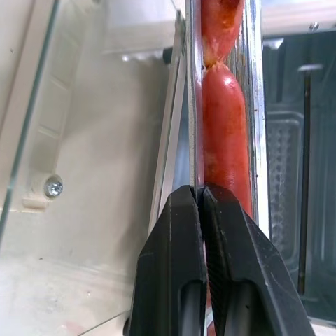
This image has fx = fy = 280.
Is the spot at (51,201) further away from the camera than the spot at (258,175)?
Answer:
yes
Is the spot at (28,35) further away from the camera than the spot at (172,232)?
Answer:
yes
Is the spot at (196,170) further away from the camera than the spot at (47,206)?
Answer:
no
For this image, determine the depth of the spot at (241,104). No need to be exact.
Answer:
10 cm
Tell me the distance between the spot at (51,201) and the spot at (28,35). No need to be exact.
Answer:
11 cm
